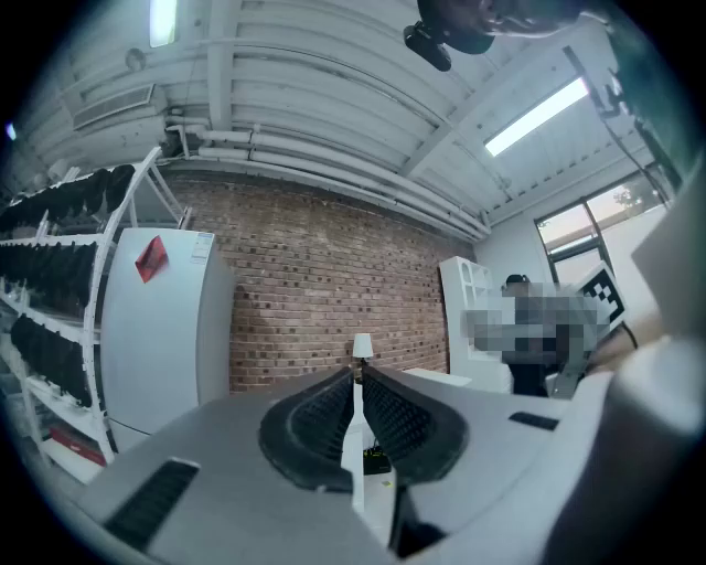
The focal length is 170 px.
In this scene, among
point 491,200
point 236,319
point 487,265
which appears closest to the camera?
point 236,319

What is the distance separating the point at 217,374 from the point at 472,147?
116.33 inches

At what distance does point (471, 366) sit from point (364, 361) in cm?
118.5

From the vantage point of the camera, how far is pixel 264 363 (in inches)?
40.32

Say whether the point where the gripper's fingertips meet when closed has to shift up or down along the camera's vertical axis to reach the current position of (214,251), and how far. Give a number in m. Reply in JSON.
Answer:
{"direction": "up", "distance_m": 0.200}

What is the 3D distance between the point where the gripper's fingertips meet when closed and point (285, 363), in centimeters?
121.5

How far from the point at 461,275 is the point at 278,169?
2156 millimetres

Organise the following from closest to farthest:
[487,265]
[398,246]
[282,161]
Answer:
[282,161], [398,246], [487,265]

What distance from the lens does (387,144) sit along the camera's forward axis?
144.0 cm

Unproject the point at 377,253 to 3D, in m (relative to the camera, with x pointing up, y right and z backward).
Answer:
(0.314, 0.231, -1.665)

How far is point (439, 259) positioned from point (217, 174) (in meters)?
2.715

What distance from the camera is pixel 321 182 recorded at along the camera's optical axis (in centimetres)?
153.0

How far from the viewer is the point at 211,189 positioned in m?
1.109

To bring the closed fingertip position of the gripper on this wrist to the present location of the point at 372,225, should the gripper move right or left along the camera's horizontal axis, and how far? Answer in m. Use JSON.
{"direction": "right", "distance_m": 0.177}

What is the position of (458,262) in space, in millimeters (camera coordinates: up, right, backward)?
(254, 1190, -1739)

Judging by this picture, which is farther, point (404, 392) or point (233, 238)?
point (233, 238)

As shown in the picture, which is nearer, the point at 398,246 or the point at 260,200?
the point at 260,200

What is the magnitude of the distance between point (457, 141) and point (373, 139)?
36.41 inches

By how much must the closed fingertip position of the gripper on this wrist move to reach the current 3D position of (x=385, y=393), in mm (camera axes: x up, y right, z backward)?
(-7, 9, 29)

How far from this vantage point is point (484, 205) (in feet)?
7.256

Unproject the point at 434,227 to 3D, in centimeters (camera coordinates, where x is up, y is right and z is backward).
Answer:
(82.4, 115.5, -224.0)

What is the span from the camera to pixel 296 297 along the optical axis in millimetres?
1237

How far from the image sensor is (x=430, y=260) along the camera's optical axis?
199.7 cm

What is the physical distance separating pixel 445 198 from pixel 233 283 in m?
2.752

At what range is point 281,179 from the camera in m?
1.422

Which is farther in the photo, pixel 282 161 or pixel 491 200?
pixel 491 200

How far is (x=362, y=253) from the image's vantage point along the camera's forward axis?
1.587 meters
